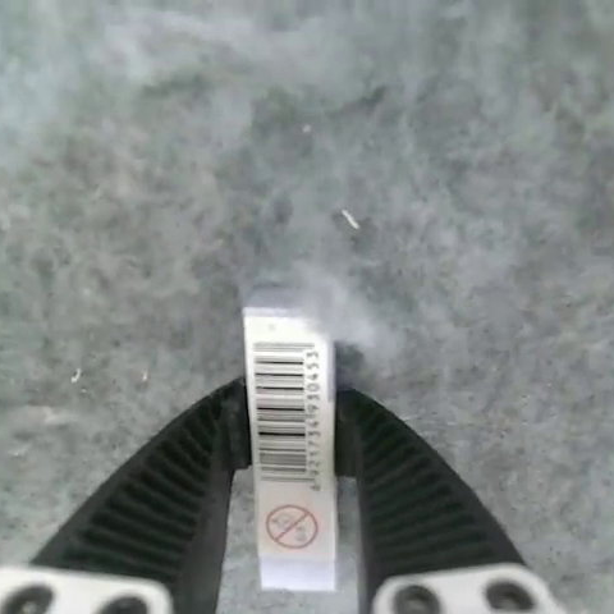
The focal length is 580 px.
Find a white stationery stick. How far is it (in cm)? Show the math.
Pixel: (285, 441)
Opposite edges: (251, 450), (334, 447)
Apparent span = √((334 − 251)² + (450 − 447)²) = 83 px
True span ≈ 1.7 cm
Depth = focal length × true span ÷ apparent span = 580 × 1.7 ÷ 83 = 11.9 cm
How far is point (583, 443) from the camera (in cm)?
13.1
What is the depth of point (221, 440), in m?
0.111
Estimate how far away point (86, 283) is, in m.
0.118
